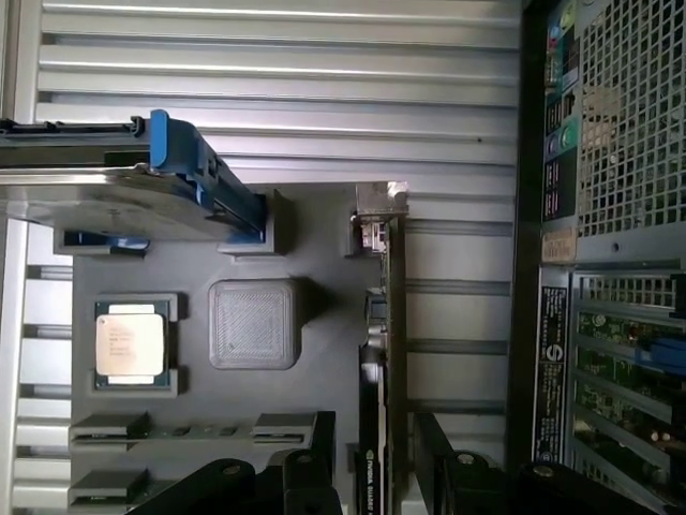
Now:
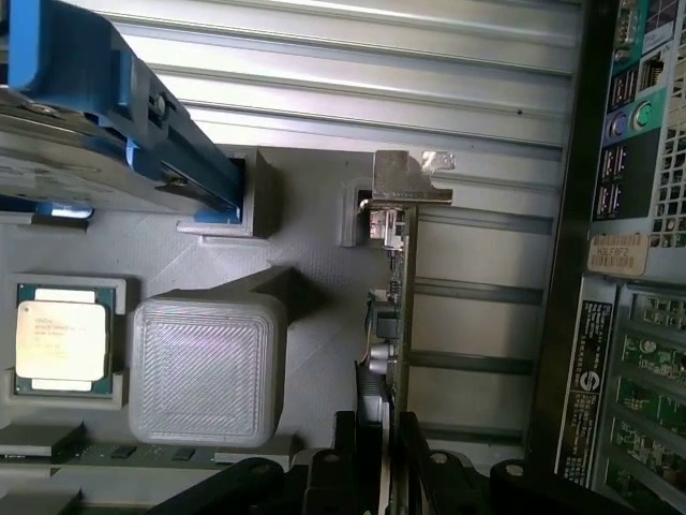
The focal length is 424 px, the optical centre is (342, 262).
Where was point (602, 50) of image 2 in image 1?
[537, 88]
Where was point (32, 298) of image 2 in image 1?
[107, 313]
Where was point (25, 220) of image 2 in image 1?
[105, 251]
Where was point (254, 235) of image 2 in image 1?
[275, 252]
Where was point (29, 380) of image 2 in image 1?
[106, 377]
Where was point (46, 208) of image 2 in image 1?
[113, 242]
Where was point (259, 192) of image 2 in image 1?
[278, 218]
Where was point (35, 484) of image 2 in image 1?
[111, 465]
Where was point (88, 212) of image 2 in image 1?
[145, 244]
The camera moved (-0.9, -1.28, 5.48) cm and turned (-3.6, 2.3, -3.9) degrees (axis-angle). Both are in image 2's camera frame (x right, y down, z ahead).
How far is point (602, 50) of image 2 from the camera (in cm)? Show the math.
In image 1: (537, 88)
Lens distortion: small
Without the rotation = (537, 88) rotated by (3.6, -2.3, 3.9) degrees = (534, 73)
Shift in x = 534 - 602 = -68 px
Pixels from centre = 534 - 342 = 192 px
Depth = (focal length * move right - pixels from centre * move ahead) / shift = (424 * (-0.9) - 192 * 5.48) / (-68) = (-381.6 - 1052.16) / (-68) = -1433.76 / (-68) = 21.1 cm
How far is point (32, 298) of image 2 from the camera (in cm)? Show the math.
In image 1: (107, 313)
Lens distortion: small
Without the rotation = (107, 313) rotated by (3.6, -2.3, 3.9) degrees = (83, 270)
Shift in x = 83 - 32 = 51 px
Pixels from centre = 83 - 342 = -259 px
Depth = (focal length * move right - pixels from centre * move ahead) / shift = (424 * (-0.9) - (-259) * 5.48) / 51 = (-381.6 - (-1419.32)) / 51 = 1037.72 / 51 = 20.3 cm
